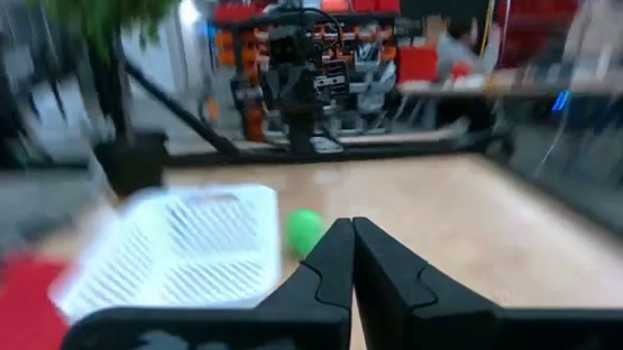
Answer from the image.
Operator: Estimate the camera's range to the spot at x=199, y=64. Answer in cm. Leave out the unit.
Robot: 372.3
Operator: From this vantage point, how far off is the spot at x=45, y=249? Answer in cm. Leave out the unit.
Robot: 43.9
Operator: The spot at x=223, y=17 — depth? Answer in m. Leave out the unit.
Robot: 2.298
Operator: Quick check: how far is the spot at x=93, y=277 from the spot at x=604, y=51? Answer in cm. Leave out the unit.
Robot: 314.6
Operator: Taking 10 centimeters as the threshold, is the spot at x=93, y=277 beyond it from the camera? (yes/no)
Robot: yes
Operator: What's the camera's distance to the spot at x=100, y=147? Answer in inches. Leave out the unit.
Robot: 21.1
